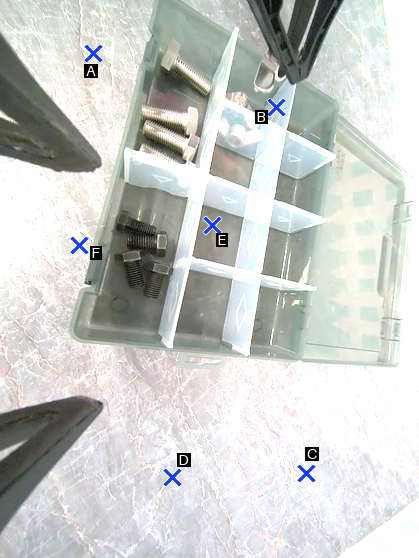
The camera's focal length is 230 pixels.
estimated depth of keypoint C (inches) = 11
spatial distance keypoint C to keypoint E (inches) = 13
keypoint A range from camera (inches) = 9
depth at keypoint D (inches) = 9
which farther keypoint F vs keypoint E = keypoint E
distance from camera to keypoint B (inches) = 10
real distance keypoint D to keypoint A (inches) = 16
